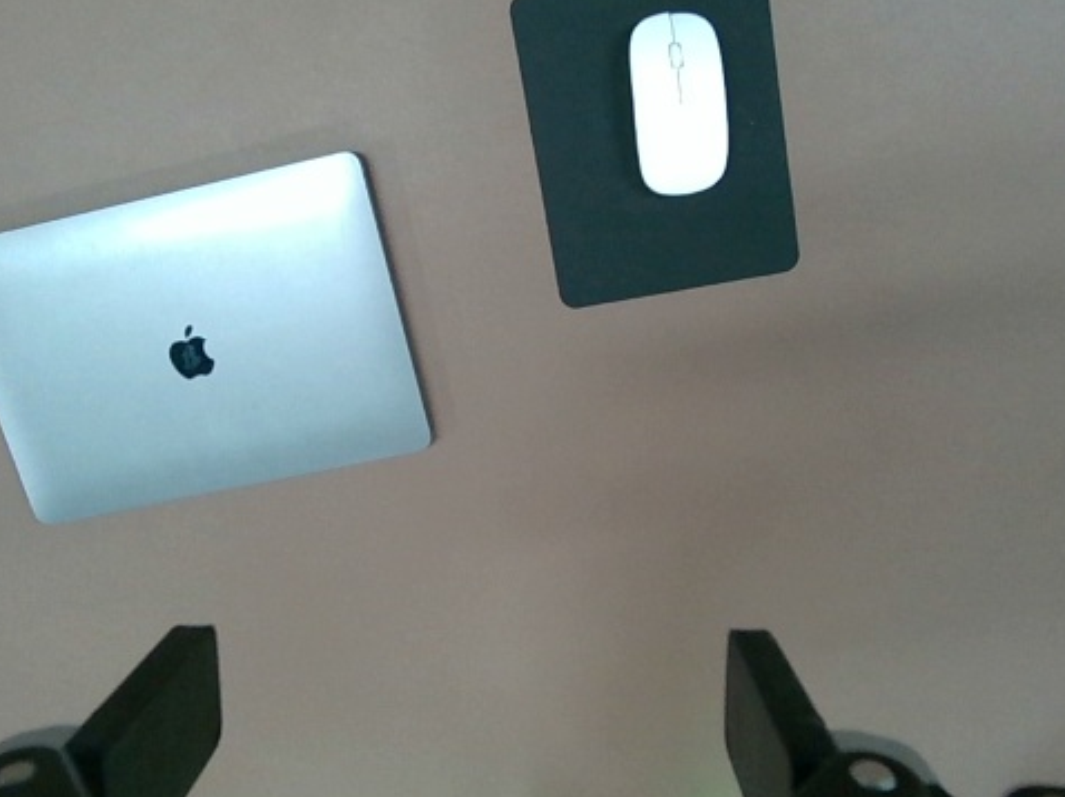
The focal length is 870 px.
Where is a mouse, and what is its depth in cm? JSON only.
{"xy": [678, 103], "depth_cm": 54.3}
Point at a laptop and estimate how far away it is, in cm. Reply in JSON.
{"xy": [188, 335], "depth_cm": 60.1}
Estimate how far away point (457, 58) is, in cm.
56.5
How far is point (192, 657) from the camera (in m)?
0.14
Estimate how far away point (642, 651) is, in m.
0.66
